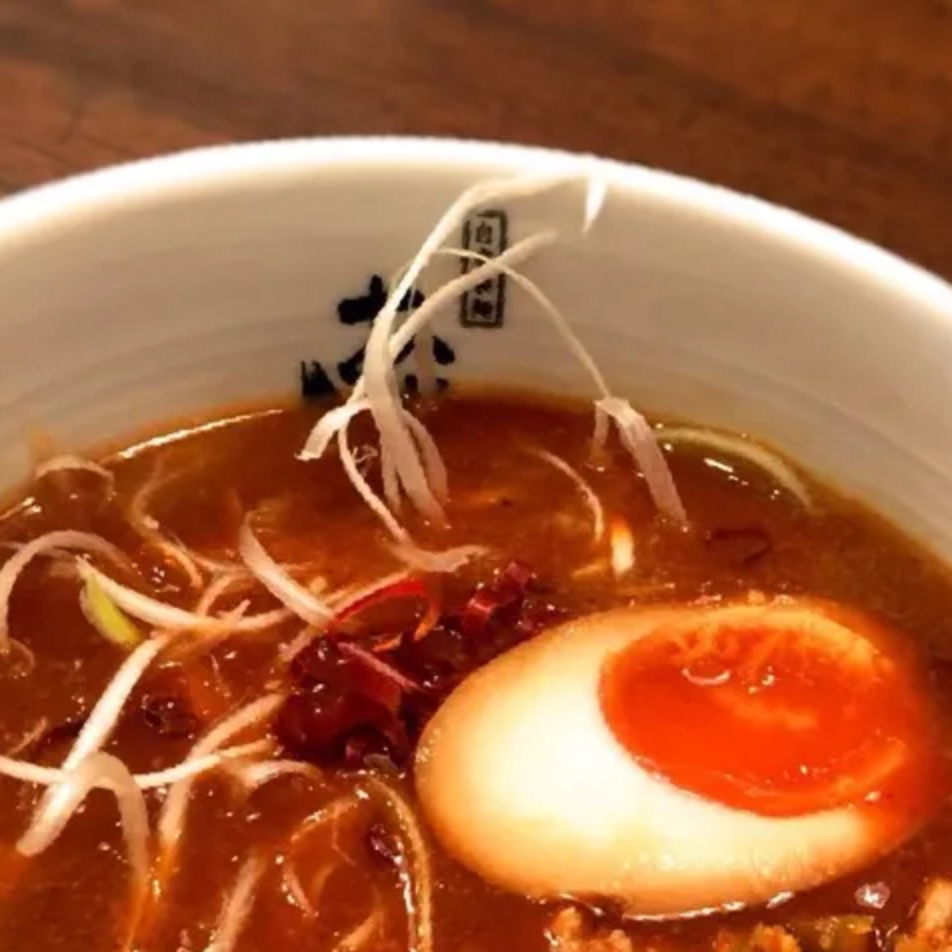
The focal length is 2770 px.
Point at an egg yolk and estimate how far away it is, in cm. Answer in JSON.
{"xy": [777, 713], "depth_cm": 28.6}
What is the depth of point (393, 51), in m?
0.372
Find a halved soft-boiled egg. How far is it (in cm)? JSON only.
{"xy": [685, 755], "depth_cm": 28.2}
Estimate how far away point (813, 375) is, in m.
0.297
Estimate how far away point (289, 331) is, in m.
0.298
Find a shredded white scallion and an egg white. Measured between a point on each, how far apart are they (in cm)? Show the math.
Shredded white scallion: pixel (397, 335), depth ≈ 29.6 cm
Egg white: pixel (599, 799), depth ≈ 27.7 cm
Difference in the image plane ≈ 5.4 cm
Depth difference = 29.6 - 27.7 = 1.9 cm
Total distance = √(difference in the image plane² + depth difference²) = √(5.4² + 1.9²) = 5.7 cm
